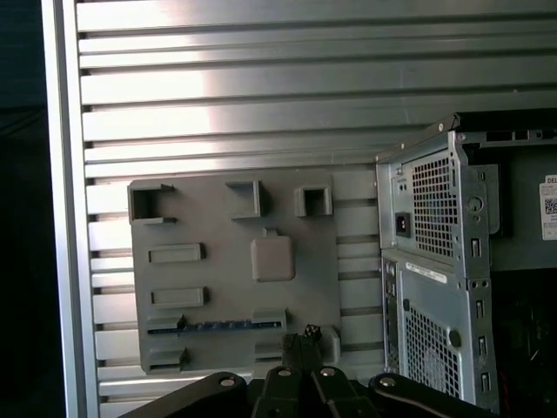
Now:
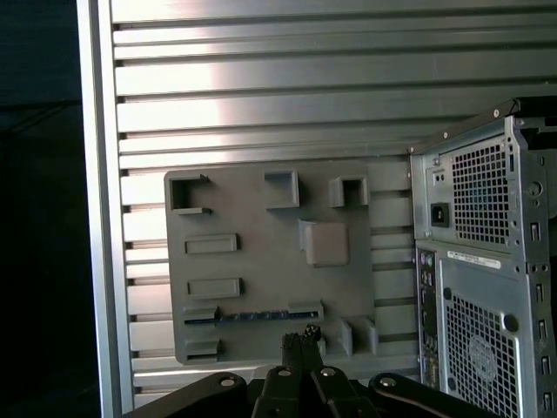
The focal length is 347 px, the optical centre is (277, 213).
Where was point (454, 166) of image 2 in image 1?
[414, 177]
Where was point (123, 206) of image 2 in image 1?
[89, 215]
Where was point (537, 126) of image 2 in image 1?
[478, 141]
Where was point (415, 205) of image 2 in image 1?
[381, 214]
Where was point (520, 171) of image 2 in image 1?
[460, 186]
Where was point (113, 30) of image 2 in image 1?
[79, 38]
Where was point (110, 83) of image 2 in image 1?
[76, 91]
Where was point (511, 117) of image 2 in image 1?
[453, 132]
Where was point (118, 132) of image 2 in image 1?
[84, 141]
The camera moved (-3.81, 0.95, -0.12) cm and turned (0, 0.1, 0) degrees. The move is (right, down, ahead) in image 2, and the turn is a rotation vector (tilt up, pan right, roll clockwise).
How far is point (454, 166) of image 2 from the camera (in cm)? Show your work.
Match in image 1: (414, 177)
Lens distortion: small
Corrected for the turn = (414, 177) rotated by (0, -0.1, 0) degrees = (413, 177)
Parallax in x = 413 - 454 = -41 px
Pixels from centre = 413 - 277 = 136 px
Depth = (focal length * move right - pixels from centre * move ahead) / parallax = (347 * (-3.81) - 136 * (-0.12)) / (-41) = (-1322.07 - (-16.32)) / (-41) = -1305.75 / (-41) = 31.8 cm
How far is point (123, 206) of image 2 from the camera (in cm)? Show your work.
Match in image 1: (89, 215)
Lens distortion: small
Corrected for the turn = (89, 215) rotated by (0, -0.1, 0) degrees = (88, 215)
Parallax in x = 88 - 123 = -35 px
Pixels from centre = 88 - 277 = -189 px
Depth = (focal length * move right - pixels from centre * move ahead) / parallax = (347 * (-3.81) - (-189) * (-0.12)) / (-35) = (-1322.07 - 22.68) / (-35) = -1344.75 / (-35) = 38.4 cm
